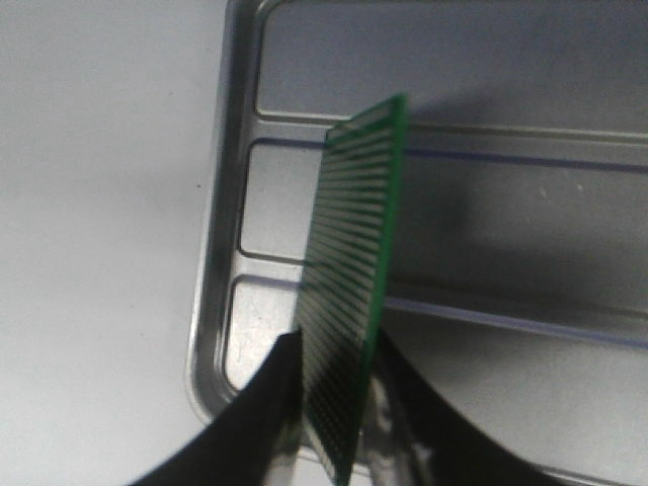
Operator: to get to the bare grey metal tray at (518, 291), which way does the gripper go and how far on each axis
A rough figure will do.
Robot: right 2 in, up 0 in and forward 1 in
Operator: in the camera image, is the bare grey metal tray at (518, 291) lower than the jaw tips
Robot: no
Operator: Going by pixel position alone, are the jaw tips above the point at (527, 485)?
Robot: yes
